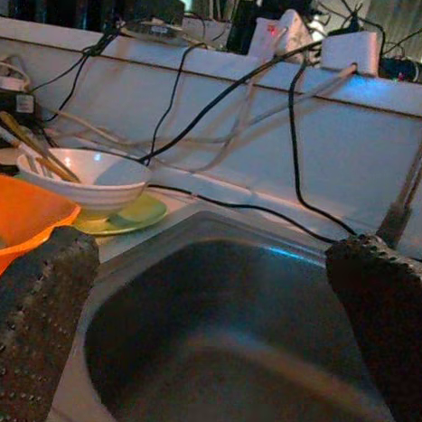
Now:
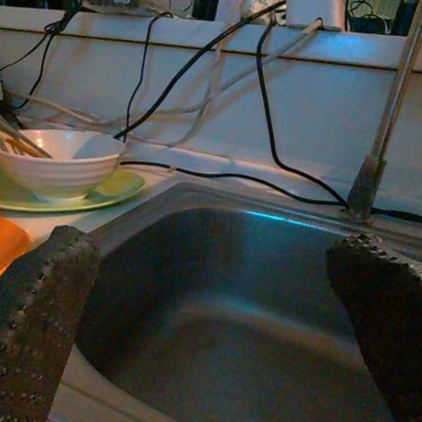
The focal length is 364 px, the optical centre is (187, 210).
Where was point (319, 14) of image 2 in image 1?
[354, 59]
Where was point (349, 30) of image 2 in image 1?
[382, 75]
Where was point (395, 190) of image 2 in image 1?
[419, 239]
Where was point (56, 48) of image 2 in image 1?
[90, 68]
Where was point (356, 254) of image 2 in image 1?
on the gripper
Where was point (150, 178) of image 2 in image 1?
[172, 204]
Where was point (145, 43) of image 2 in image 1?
[178, 71]
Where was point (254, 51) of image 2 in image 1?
[287, 88]
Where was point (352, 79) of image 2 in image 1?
[383, 125]
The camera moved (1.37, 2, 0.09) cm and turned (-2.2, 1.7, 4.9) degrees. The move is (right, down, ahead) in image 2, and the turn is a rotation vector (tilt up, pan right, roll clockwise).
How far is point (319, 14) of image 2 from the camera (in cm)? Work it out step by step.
Match in image 1: (354, 59)
Lens distortion: small
Corrected for the turn = (354, 59) rotated by (2.2, -1.7, -4.9) degrees = (330, 31)
Parallax in y = 31 - 14 = 17 px
Pixels from centre = 31 - 210 = -179 px
Depth = (focal length * move down - pixels from centre * move ahead) / parallax = (364 * 2 - (-179) * 0.09) / 17 = (728 - (-16.11)) / 17 = 744.11 / 17 = 43.8 cm
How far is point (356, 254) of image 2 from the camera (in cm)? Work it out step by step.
Match in image 1: it moves with the camera, so can't triangulate
Depth by eye ≈ 9.1 cm
